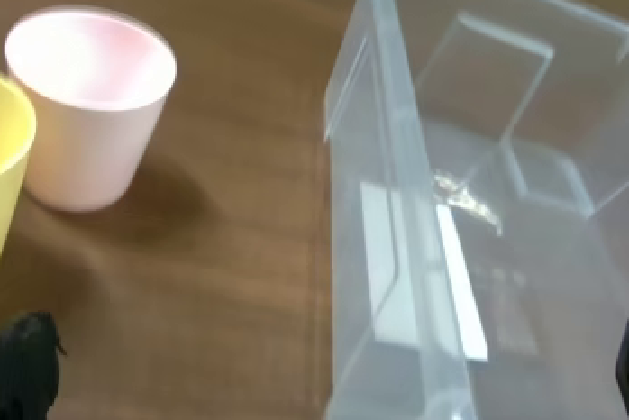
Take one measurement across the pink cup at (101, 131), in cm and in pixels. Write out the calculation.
True size ~ 10.3 cm
Opposite edges: (82, 7), (112, 203)
Apparent size = sqrt((112 - 82)**2 + (203 - 7)**2) = 198 px
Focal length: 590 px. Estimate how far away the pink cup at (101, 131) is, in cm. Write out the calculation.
Distance from the camera = focal length * true size / apparent size = 590 * 10.3 / 198 = 30.7 cm
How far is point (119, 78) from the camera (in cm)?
32.1
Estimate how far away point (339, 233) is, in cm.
33.8
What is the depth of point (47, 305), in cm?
26.3
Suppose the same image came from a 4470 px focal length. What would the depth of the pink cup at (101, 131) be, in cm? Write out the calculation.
Distance from the camera = focal length * true size / apparent size = 4470 * 10.3 / 198 = 232.5 cm
